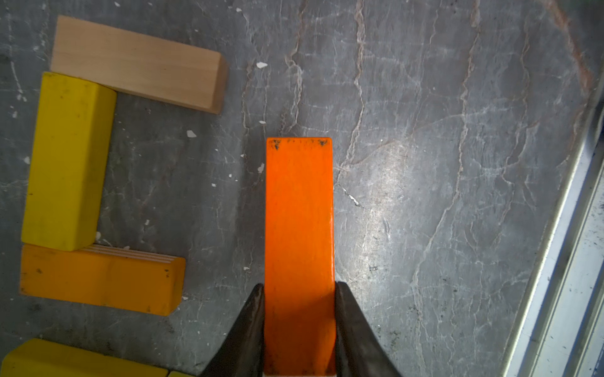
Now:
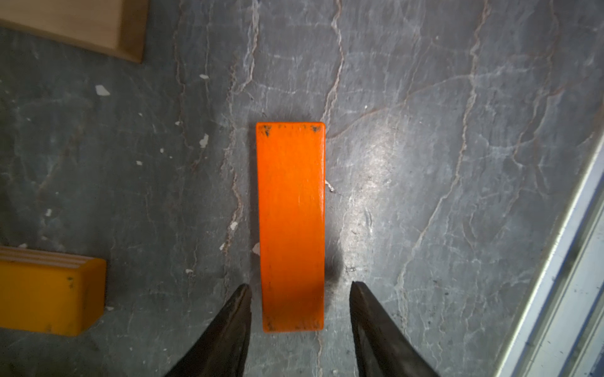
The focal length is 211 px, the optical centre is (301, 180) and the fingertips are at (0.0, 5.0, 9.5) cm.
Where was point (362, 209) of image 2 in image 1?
[381, 219]
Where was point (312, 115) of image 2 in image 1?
[341, 147]
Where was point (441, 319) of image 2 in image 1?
[452, 313]
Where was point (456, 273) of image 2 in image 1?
[462, 273]
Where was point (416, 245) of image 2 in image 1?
[427, 248]
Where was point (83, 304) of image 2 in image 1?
[173, 291]
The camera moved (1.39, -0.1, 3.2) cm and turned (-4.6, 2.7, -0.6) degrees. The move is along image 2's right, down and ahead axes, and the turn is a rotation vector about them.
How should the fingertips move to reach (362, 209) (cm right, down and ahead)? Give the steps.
Same point in image 1: (381, 219)
Lens distortion: small
With the camera's turn undone = (381, 219) rotated by (4.6, -2.7, 0.6) degrees = (369, 202)
Parallax in x = 369 − 362 = 7 px, too small to triangulate
Estimated depth ≈ 10.6 cm
Right of the camera = (x − centre x) × depth ÷ focal length = (362 − 301) × 10.6 ÷ 211 = 3.1 cm
Down from the camera = (y − centre y) × depth ÷ focal length = (209 − 180) × 10.6 ÷ 211 = 1.5 cm
Offset = (right, down, depth) − fingertips = (3.1, 1.5, 10.6) − (0.0, 5.0, 9.5) = (3.1, -3.5, 1.1) cm
Between the fingers? no
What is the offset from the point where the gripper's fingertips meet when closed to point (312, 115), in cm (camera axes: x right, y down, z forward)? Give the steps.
Same point in image 1: (341, 147)
Lens distortion: small
With the camera's turn undone = (341, 147) rotated by (4.6, -2.7, 0.6) degrees = (332, 130)
Parallax in x = 332 − 312 = 20 px
Pixels from centre = 332 − 301 = 31 px
Depth = (focal length × move right − pixels from centre × move ahead) ÷ parallax = (211 × 1.39 − 31 × 3.2) ÷ 20 = (293.29 − 99.2) ÷ 20 = 194.09 ÷ 20 = 9.7 cm
Right of the camera ≈ 0.5 cm
Down from the camera ≈ -2.8 cm
Offset = (right, down, depth) − fingertips = (0.5, -2.8, 9.7) − (0.0, 5.0, 9.5) = (0.5, -7.8, 0.2) cm
Between the fingers? no
